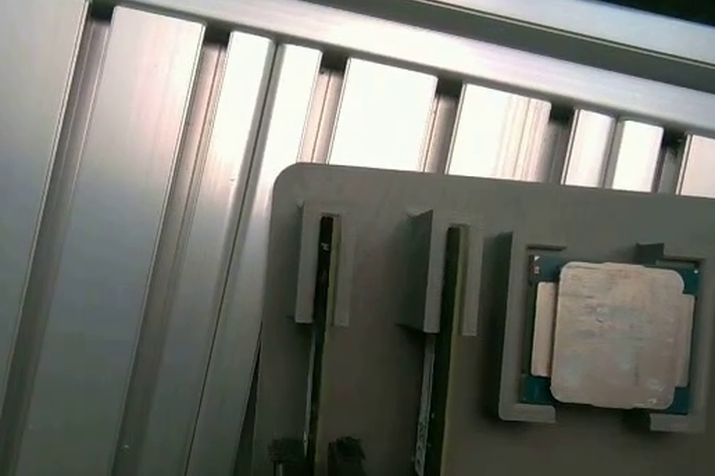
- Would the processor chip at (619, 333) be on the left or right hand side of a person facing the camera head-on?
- left
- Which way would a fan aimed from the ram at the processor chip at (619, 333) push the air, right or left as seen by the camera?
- right
